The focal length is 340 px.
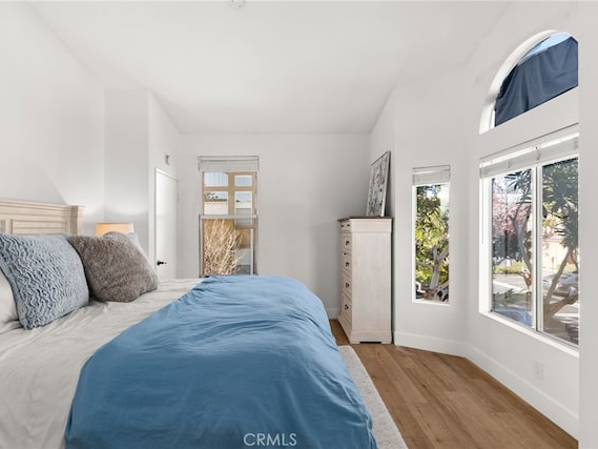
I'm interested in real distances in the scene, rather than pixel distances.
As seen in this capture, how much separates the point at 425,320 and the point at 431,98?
7.02ft

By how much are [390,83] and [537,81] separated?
1320 mm

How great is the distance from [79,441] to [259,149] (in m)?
3.98

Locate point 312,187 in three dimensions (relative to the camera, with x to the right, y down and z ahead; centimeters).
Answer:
(18, -50, 458)

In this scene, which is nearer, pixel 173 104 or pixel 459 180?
pixel 459 180

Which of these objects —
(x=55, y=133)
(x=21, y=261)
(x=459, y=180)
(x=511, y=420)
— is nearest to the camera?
(x=21, y=261)

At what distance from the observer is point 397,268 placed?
3430 millimetres

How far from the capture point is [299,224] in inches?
180

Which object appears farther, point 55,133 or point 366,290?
point 366,290

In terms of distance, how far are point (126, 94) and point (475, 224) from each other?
3552mm

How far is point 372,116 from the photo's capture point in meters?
4.10

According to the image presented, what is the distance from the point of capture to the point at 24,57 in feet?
7.16

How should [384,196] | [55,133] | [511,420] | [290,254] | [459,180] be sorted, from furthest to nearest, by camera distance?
1. [290,254]
2. [384,196]
3. [459,180]
4. [55,133]
5. [511,420]

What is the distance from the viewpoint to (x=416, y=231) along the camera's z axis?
3419 millimetres

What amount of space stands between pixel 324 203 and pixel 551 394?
3.05 metres

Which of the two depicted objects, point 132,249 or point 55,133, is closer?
point 132,249

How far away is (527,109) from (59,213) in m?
3.47

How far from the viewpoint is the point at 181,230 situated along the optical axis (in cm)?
452

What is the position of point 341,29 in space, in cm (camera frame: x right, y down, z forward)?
(31, -144, 252)

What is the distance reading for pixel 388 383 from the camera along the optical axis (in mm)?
2555

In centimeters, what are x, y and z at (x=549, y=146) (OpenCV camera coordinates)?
(156, -49, 217)

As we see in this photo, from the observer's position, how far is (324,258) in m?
4.58

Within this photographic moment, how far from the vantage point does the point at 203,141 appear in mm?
4548
